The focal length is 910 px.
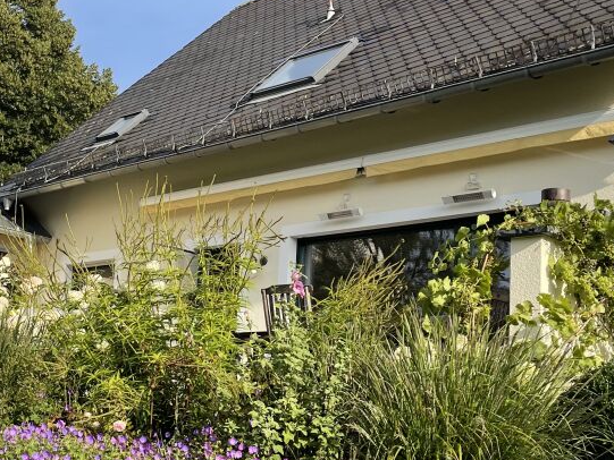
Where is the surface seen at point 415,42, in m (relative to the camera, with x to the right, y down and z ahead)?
(1.12, -1.97, 9.88)

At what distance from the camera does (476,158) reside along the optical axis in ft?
27.3

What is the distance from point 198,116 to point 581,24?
488 centimetres

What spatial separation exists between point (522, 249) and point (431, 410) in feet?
6.70

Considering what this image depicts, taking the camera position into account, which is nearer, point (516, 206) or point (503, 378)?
point (503, 378)

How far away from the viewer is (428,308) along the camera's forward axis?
240 inches

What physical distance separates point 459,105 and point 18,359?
5026mm

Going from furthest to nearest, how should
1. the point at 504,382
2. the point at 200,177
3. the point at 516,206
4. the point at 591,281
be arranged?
the point at 200,177
the point at 516,206
the point at 591,281
the point at 504,382

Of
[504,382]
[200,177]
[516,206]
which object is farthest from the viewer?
[200,177]

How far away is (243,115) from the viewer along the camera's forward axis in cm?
1024

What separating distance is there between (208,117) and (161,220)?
17.9ft

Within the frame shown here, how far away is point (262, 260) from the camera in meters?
5.70

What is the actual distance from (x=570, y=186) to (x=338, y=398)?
385 centimetres

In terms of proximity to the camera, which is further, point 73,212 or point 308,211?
point 73,212

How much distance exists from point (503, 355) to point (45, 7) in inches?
912

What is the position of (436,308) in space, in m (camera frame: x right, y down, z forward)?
(0.82, 0.51, 6.00)

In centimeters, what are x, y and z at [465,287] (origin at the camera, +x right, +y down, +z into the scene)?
(99, 37, 596)

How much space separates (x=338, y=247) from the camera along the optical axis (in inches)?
362

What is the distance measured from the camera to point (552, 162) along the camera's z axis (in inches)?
311

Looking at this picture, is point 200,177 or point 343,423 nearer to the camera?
point 343,423

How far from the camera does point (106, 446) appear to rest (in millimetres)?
4219

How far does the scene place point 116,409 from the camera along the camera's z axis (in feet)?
15.6

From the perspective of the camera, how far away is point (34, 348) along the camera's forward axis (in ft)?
17.5
